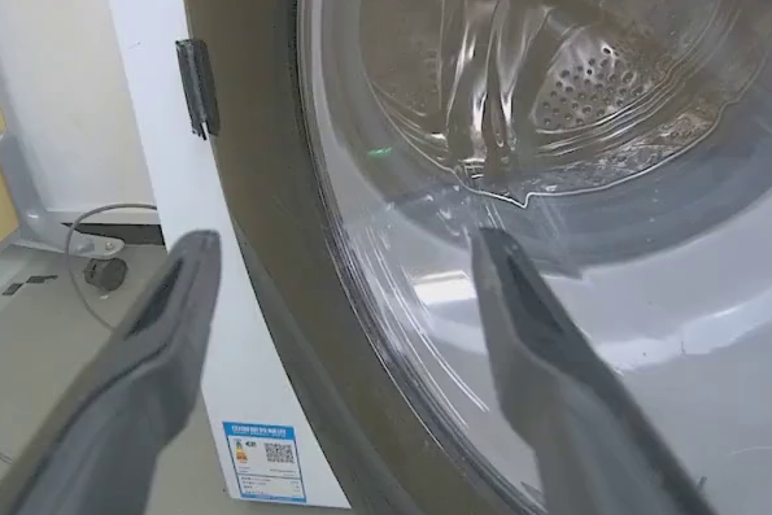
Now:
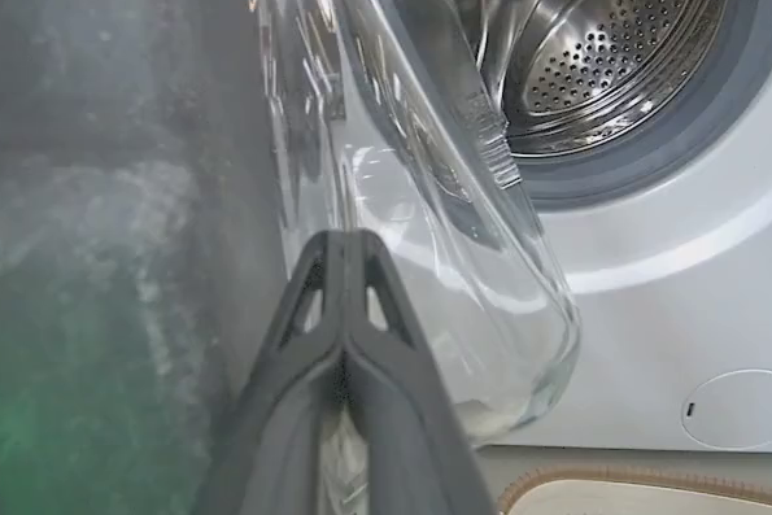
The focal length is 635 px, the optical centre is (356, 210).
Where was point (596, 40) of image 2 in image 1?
[610, 56]
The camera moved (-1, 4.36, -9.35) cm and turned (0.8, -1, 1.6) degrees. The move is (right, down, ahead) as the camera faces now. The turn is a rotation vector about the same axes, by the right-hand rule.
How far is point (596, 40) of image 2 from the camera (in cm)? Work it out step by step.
Same point in image 1: (610, 56)
Lens distortion: small
Without the rotation = (610, 56) rotated by (-0.8, 1, -1.6) degrees = (618, 57)
Parallax in x = 618 - 596 = 22 px
Pixels from centre = 618 - 356 = 262 px
Depth = (focal length · move right - pixels from centre · move ahead) / parallax = (635 · (-1) - 262 · (-9.35)) / 22 = (-635 - (-2449.7)) / 22 = 1814.7 / 22 = 82.5 cm
